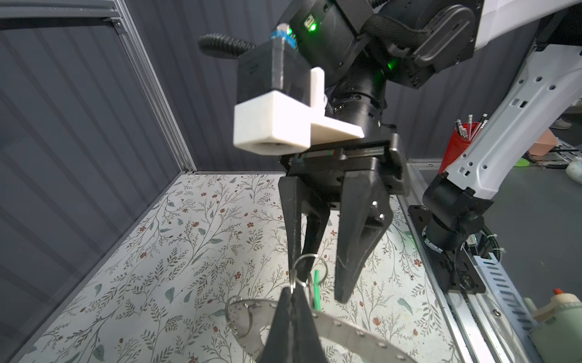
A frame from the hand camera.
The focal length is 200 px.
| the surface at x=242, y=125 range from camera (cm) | 9.8 |
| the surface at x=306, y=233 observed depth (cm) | 18.9 |
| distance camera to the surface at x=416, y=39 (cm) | 16.2 |
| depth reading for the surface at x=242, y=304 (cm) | 12.3 |
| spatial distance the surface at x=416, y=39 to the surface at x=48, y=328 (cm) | 69.4 |
